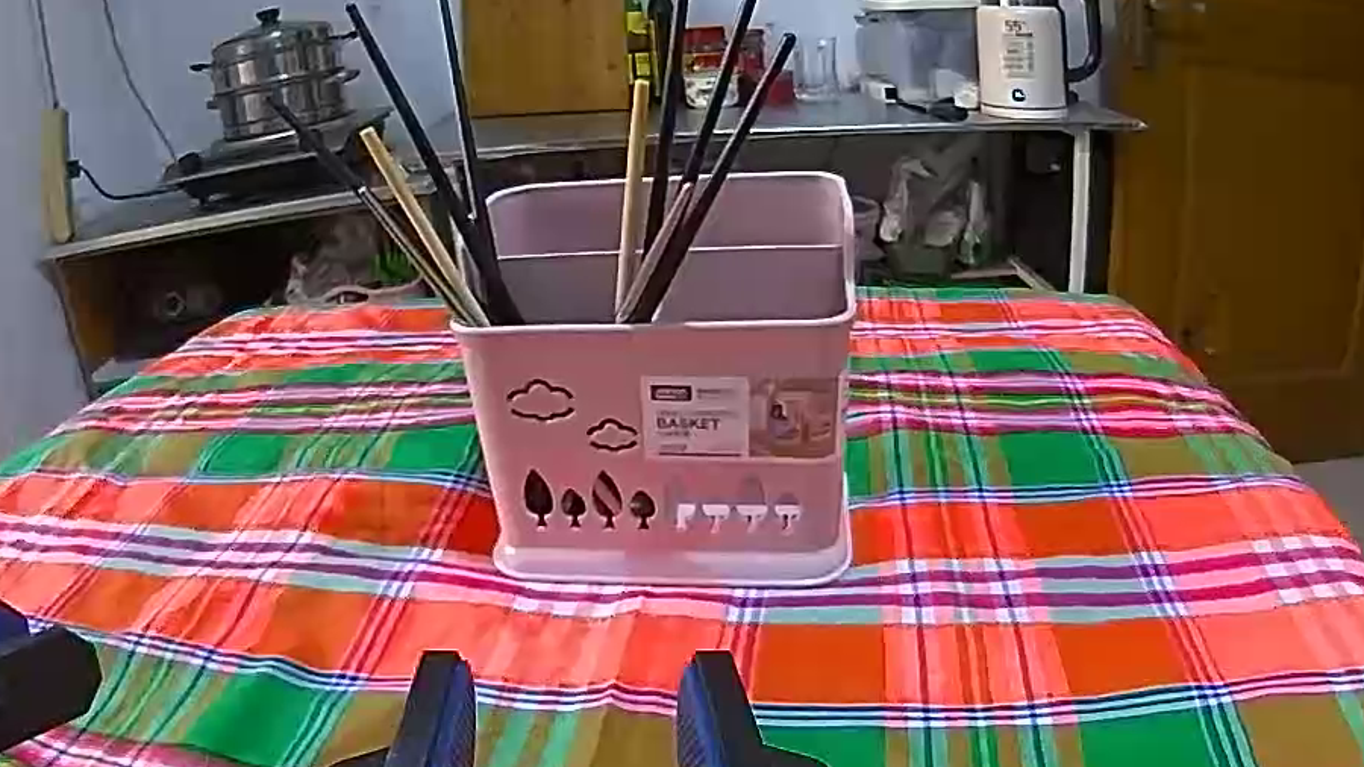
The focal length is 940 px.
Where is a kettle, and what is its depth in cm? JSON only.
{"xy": [1025, 76], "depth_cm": 122.6}
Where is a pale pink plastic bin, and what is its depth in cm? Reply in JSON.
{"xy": [688, 432], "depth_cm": 34.2}
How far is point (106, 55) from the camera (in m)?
1.552
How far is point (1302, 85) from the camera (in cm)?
122.6
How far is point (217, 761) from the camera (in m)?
0.300
